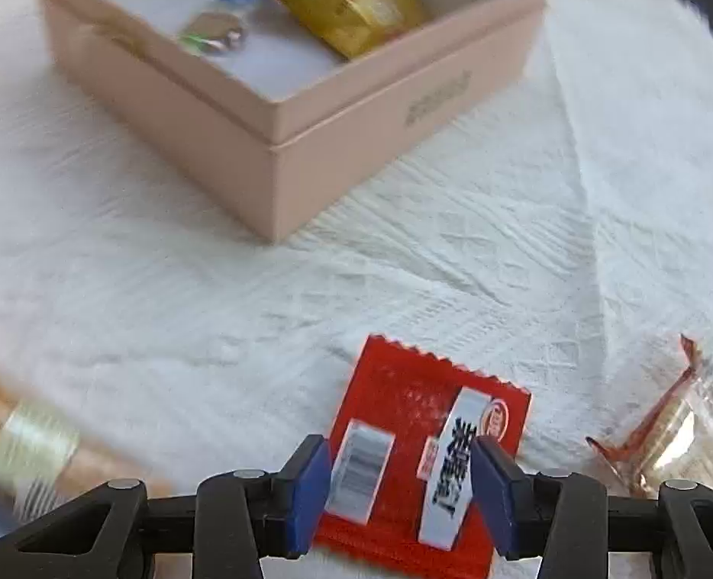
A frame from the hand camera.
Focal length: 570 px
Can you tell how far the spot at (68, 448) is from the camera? 16.3 cm
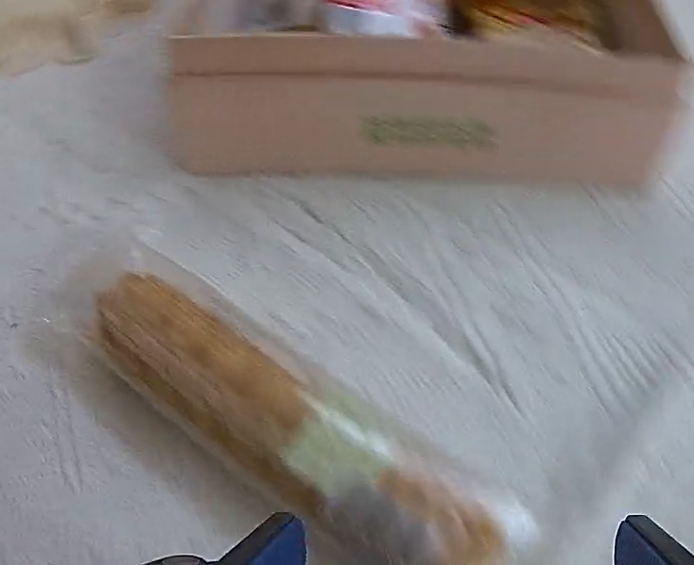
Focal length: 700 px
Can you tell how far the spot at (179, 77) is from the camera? 25.1 cm
